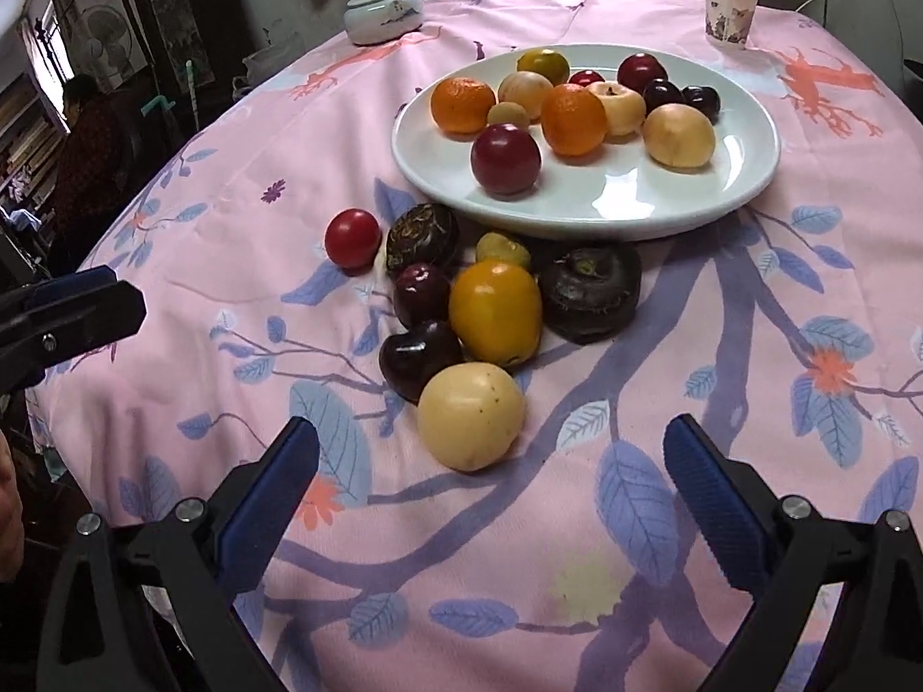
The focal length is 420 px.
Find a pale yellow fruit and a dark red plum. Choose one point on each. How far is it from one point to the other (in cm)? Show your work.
Pale yellow fruit: pixel (471, 416), depth ≈ 13.3 cm
Dark red plum: pixel (504, 158), depth ≈ 21.7 cm
Offset in the image plane ≈ 11.4 cm
Depth offset = 21.7 − 13.3 = 8.4 cm
Total distance = √(offset in the image plane² + depth offset²) = √(11.4² + 8.4²) = 14.2 cm
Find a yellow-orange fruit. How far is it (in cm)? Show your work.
Position in the image: (495, 310)
Opposite edges: (448, 312), (542, 312)
Size in pixels = 542 − 448 = 94 px
Actual size ≈ 3.7 cm
Depth = focal length × actual size / size in pixels = 420 × 3.7 / 94 = 16.5 cm
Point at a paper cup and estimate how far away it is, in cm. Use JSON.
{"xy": [730, 10], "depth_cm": 33.6}
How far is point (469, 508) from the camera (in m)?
0.136
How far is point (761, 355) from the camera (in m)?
0.154
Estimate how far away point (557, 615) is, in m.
0.105
